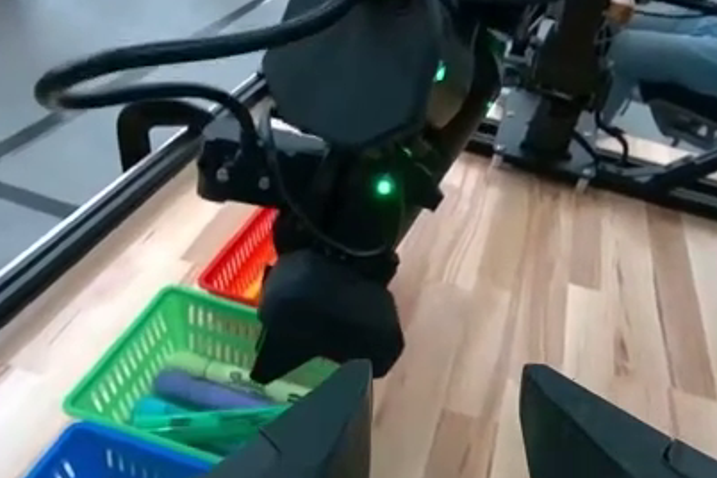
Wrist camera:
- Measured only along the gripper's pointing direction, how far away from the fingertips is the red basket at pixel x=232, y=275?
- 32.6 cm.
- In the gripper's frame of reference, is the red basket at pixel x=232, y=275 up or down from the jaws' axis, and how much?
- 8.4 cm down.
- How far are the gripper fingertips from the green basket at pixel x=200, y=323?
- 33.0 cm.
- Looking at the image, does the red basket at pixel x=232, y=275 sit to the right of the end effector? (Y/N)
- N.
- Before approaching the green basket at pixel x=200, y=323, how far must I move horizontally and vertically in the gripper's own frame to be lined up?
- 15.3 cm left; 10.2 cm down.
